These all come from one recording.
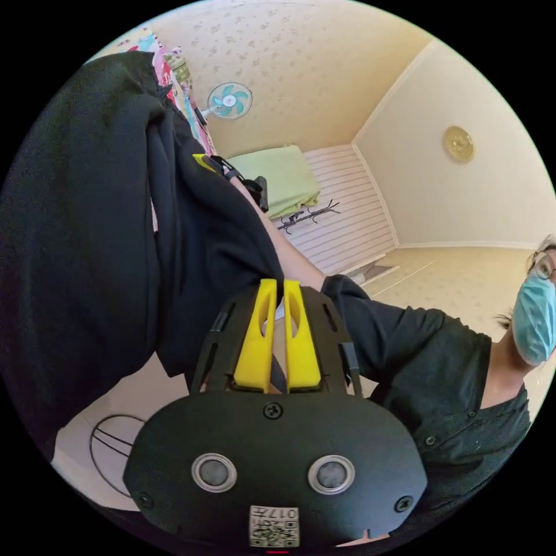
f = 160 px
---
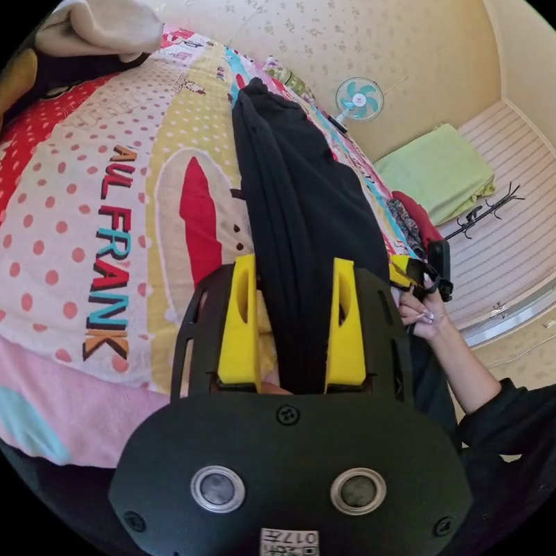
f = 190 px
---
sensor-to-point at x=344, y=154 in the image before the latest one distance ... 2.4 m.
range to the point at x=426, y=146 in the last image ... 1.6 m.
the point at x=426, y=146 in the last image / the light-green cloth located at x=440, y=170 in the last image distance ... 0.4 m.
